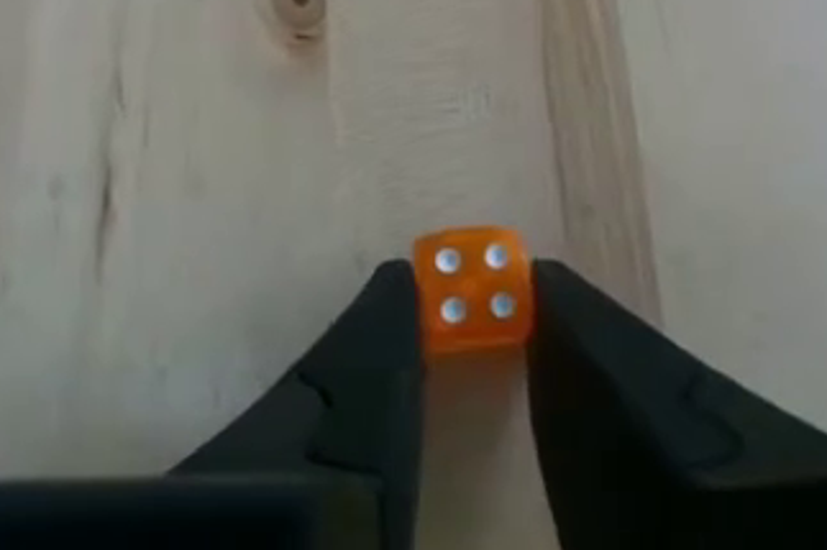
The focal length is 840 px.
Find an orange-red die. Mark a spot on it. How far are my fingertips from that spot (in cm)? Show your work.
Where the fingertips would meet: at (493, 312), depth ~ 10.9 cm
Orange-red die: at (474, 275), depth ~ 10.2 cm
Forward = object depth - fingertip depth = 10.2 - 10.9 = -0.7 cm
Right of the fingertips ~ -0.3 cm
Down from the fingertips ~ -0.6 cm
Straight-line distance = sqrt(forward**2 + right**2 + down**2) = sqrt((-0.7)**2 + (-0.3)**2 + (-0.6)**2) = 1.0 cm
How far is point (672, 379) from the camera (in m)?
0.075
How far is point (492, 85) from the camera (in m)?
0.125
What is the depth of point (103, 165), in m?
0.120
